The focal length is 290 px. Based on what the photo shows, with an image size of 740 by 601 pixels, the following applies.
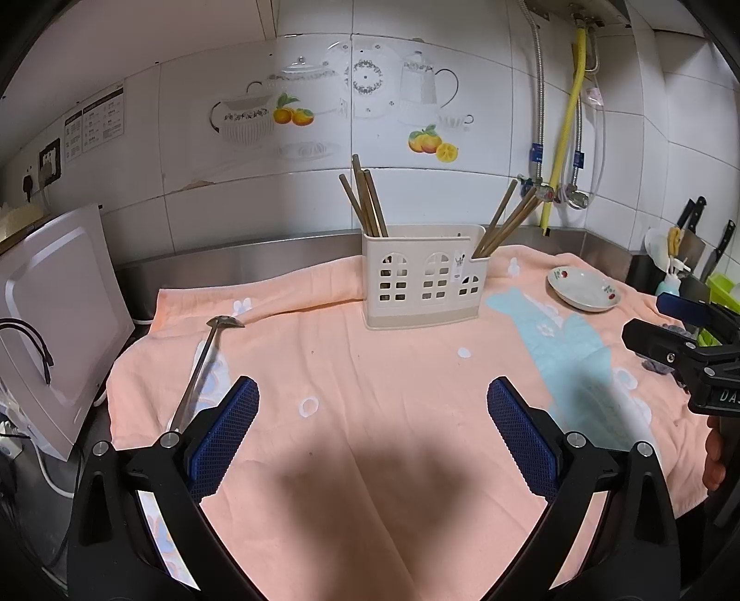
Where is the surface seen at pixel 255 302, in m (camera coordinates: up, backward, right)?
(-0.006, -0.450, -0.197)

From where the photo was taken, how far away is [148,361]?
0.940ft

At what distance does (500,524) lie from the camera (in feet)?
0.56

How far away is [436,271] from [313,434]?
264 millimetres

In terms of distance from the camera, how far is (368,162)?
43.9 cm

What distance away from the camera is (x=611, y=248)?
53.7 cm

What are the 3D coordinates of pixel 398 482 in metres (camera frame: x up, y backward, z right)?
(-0.165, -0.217, 0.023)

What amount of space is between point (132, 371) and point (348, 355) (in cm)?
29.9

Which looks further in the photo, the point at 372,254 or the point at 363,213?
the point at 372,254

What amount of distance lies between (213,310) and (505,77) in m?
0.71

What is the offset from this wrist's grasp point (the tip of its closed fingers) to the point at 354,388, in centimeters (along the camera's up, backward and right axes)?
(-6.9, -19.1, -2.1)

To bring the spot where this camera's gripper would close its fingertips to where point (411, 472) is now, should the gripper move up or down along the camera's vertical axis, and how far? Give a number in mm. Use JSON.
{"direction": "down", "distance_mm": 125}

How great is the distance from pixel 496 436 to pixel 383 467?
0.401 feet

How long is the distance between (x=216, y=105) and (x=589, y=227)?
0.91 m

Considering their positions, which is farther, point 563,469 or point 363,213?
point 363,213

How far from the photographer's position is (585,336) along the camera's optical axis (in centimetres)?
39.6

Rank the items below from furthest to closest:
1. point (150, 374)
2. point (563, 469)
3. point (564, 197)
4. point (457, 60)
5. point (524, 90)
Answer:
point (564, 197)
point (524, 90)
point (457, 60)
point (150, 374)
point (563, 469)

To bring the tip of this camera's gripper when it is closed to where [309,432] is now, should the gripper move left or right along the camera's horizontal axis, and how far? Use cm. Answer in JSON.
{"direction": "left", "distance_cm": 6.4}

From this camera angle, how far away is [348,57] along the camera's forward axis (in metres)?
0.34

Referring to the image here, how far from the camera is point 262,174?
1.325 feet

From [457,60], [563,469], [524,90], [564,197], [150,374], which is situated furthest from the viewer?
[564,197]

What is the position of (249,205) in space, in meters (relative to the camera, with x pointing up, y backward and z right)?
(0.155, -0.422, -0.204)

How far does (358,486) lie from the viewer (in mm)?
213

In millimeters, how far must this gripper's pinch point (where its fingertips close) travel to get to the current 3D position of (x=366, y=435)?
168

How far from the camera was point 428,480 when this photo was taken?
0.714ft

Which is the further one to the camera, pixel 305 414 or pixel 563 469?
pixel 305 414

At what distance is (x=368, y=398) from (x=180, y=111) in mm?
515
